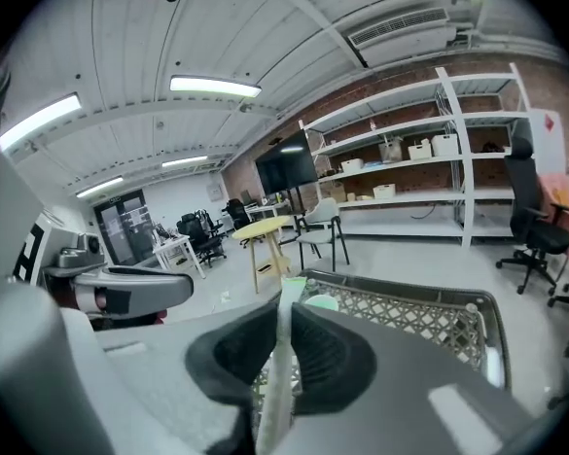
Given the point at 231,256 and the point at 254,150, return the one closer to the camera. Answer in a sentence. The point at 231,256 is in front.
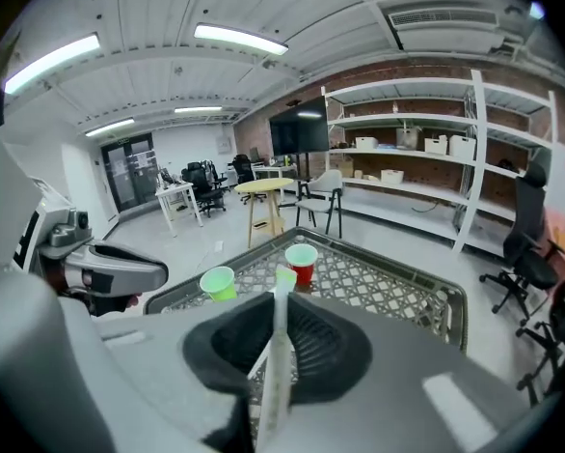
Given the red cup at pixel 303,260 and the point at 396,110, return the one closer to the camera. Answer in a sentence. The red cup at pixel 303,260 is in front.
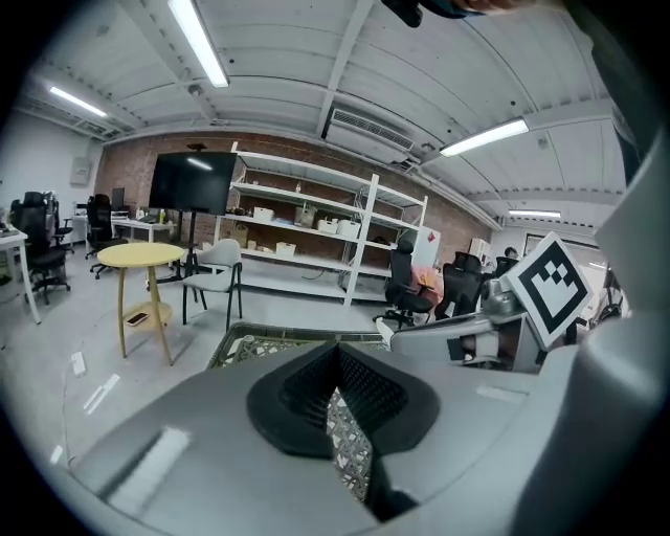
Given the point at 224,345 and the brick wall at pixel 311,249, return the one closer to the camera. Answer in a sentence. The point at 224,345 is in front.
